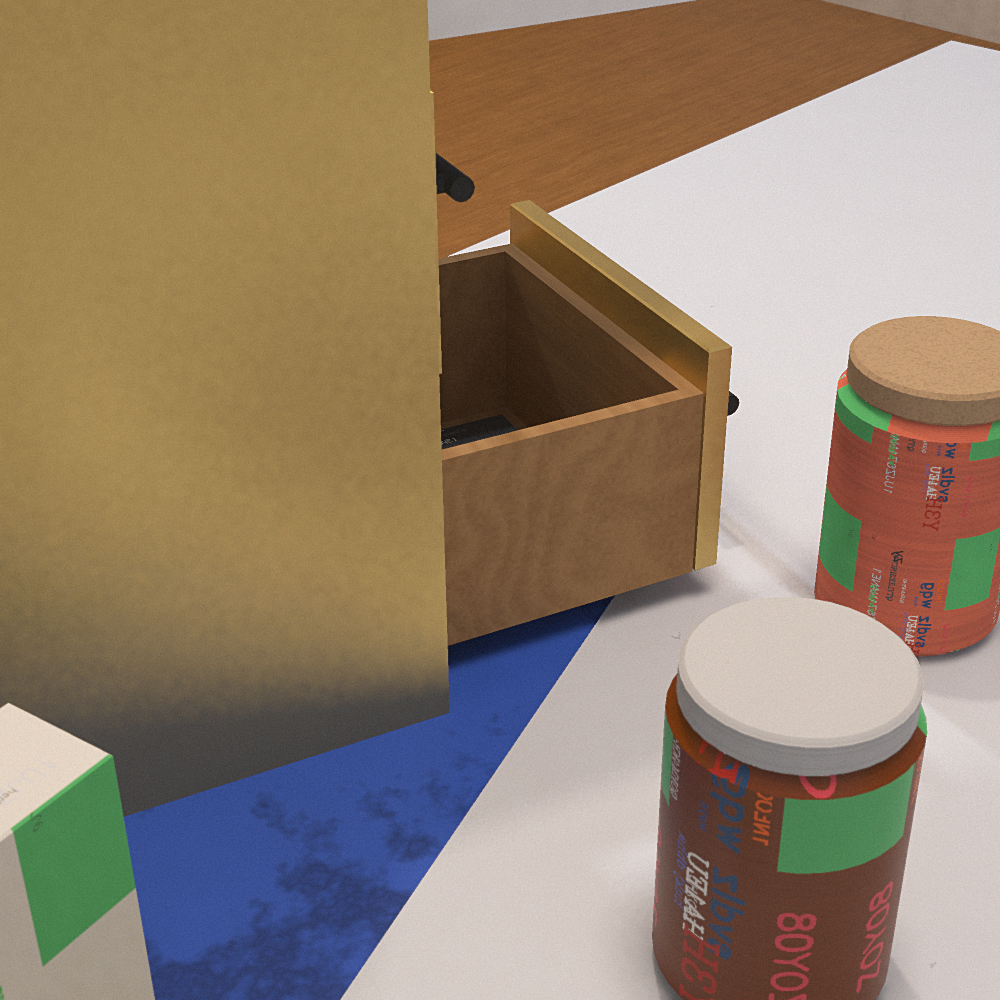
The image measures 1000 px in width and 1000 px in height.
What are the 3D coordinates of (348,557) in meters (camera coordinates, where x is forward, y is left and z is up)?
(0.654, 0.060, -0.023)

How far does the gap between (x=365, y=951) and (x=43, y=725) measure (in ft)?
0.669

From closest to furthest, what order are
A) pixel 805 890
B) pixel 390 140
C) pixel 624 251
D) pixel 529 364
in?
pixel 805 890 → pixel 390 140 → pixel 529 364 → pixel 624 251

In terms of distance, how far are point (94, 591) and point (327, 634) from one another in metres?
0.101

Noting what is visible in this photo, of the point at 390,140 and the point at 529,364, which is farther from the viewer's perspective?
the point at 529,364

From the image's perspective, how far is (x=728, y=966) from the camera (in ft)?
1.812

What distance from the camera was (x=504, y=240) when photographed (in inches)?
45.70

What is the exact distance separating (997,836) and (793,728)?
194mm

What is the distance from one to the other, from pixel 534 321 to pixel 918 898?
362 mm

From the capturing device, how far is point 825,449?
91.0cm

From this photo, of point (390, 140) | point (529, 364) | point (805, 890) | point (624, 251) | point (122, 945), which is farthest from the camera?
point (624, 251)

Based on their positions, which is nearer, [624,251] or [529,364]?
[529,364]

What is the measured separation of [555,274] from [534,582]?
0.180 meters

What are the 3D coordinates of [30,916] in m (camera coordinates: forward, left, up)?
(0.426, 0.121, -0.107)

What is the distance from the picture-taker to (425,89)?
0.573 meters

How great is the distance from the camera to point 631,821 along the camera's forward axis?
2.171 feet

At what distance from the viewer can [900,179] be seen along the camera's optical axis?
1253mm

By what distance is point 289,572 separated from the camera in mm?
645

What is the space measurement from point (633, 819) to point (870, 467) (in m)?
0.182

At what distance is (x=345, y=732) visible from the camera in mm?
698

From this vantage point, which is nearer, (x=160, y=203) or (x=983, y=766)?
(x=160, y=203)

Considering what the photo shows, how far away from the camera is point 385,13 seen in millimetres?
553

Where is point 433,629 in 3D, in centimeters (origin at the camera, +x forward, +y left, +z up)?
(69.2, 2.8, -5.4)
